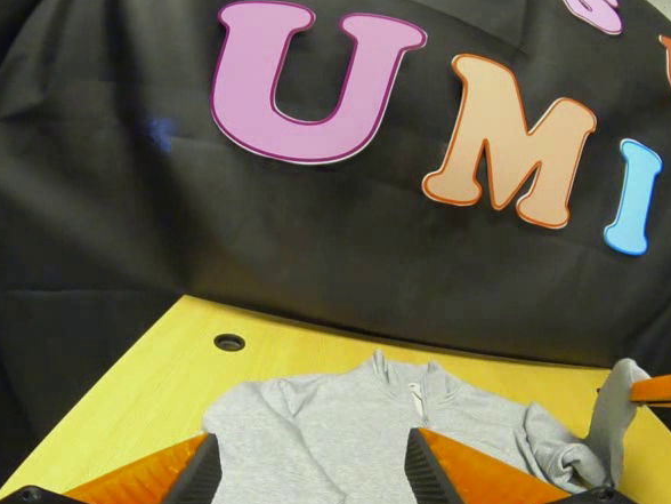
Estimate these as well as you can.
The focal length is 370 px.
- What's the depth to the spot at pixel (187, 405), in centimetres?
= 38.4
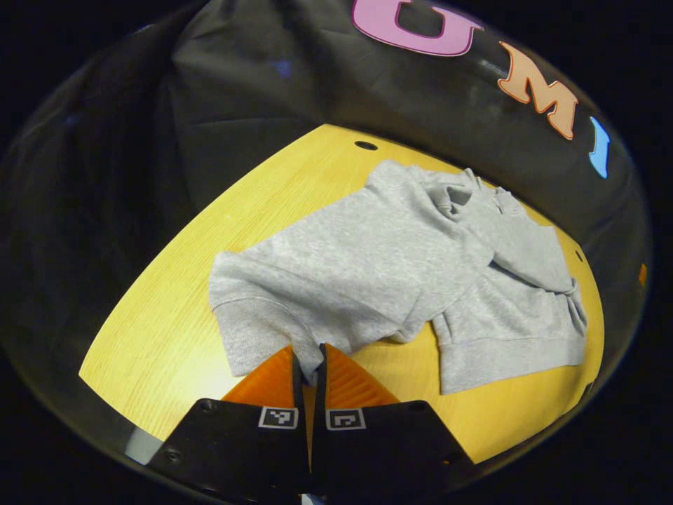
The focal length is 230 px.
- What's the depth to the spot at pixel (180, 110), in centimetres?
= 33.0
